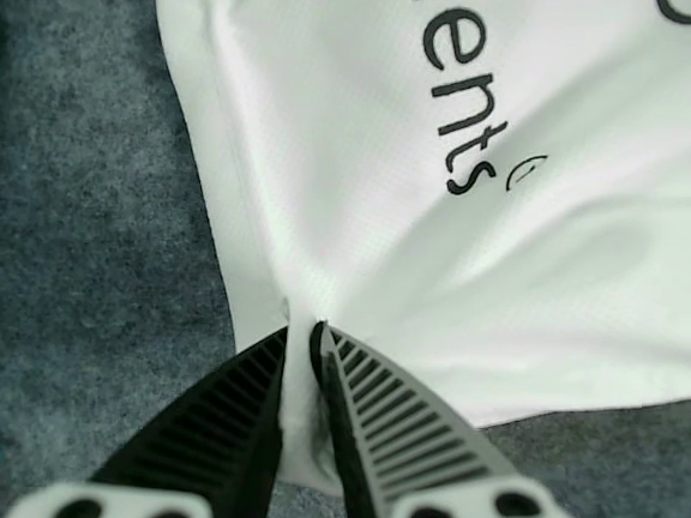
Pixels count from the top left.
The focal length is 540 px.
**Please report the distance between the lens and the surface at (196, 199).
[A] 0.290 meters [B] 0.151 meters**
B

**What depth would a depth sensor at the camera report for the surface at (29, 221)?
[A] 0.308 meters [B] 0.078 meters [C] 0.155 meters**
C

**The surface at (130, 260) is less than 0.3 meters from camera, true?
[A] No [B] Yes**
B

**Give me the range from the camera to the surface at (654, 390).
[A] 0.276 meters [B] 0.147 meters**
B

**Where along the depth axis is the surface at (67, 357), counting from the camera?
[A] 0.084 meters [B] 0.160 meters**
B

